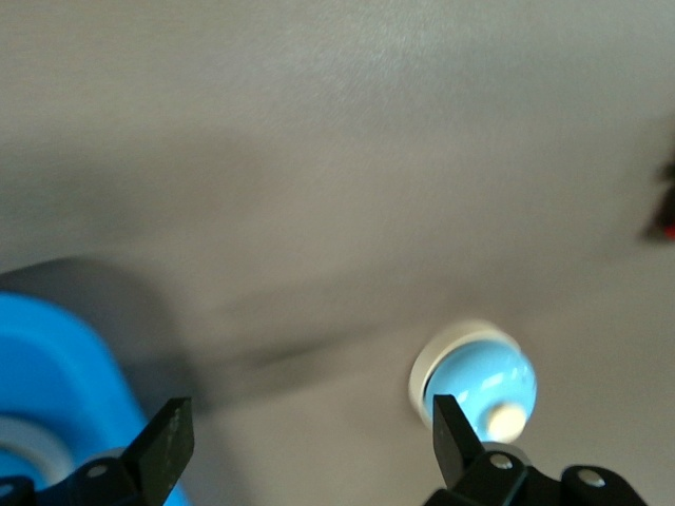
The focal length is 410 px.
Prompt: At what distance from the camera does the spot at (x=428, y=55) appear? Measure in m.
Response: Around 0.174 metres

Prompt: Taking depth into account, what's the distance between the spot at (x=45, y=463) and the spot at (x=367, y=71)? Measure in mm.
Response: Around 209 millimetres

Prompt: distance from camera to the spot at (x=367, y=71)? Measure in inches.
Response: Around 6.7 inches

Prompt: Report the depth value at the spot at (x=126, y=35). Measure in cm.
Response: Around 14.3 centimetres

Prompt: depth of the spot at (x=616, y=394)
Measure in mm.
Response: Around 278 millimetres

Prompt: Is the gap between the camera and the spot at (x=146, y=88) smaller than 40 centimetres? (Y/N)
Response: Y

